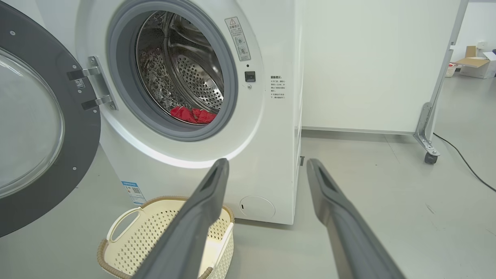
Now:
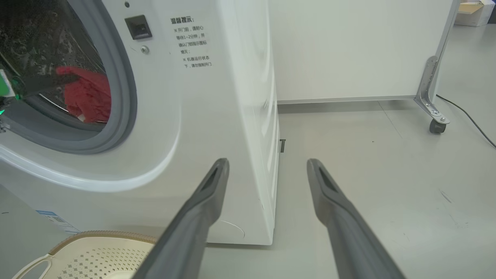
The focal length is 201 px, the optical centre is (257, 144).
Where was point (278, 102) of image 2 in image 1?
[303, 127]
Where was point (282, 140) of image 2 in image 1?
[301, 156]
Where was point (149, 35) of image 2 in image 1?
[254, 80]
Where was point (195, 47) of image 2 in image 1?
[279, 89]
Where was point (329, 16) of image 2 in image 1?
[347, 66]
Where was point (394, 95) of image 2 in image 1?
[397, 130]
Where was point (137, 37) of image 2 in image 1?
[247, 80]
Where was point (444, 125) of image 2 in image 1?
[435, 157]
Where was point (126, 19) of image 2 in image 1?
[245, 72]
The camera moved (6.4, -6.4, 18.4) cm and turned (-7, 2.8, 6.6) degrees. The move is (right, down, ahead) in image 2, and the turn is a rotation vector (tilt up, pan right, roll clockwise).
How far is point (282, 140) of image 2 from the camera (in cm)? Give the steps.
In image 1: (301, 156)
Lens distortion: small
Without the rotation = (301, 156) rotated by (7, -2.8, -6.6) degrees = (291, 127)
Disparity in y = 127 − 140 = -13 px
Pixels from centre = 127 − 144 = -17 px
Depth = (focal length × move down − pixels from centre × move ahead) / disparity = (201 × (-6.4) − (-17) × 18.4) / (-13) = (-1286.4 − (-312.8)) / (-13) = -973.6 / (-13) = 74.9 cm
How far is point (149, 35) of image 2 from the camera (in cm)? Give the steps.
In image 1: (254, 80)
Lens distortion: small
Without the rotation = (254, 80) rotated by (7, -2.8, -6.6) degrees = (235, 53)
Disparity in x = 235 − 149 = 86 px
Pixels from centre = 235 − 257 = -22 px
Depth = (focal length × move right − pixels from centre × move ahead) / disparity = (201 × 6.4 − (-22) × 18.4) / 86 = (1286.4 − (-404.8)) / 86 = 1691.2 / 86 = 19.7 cm
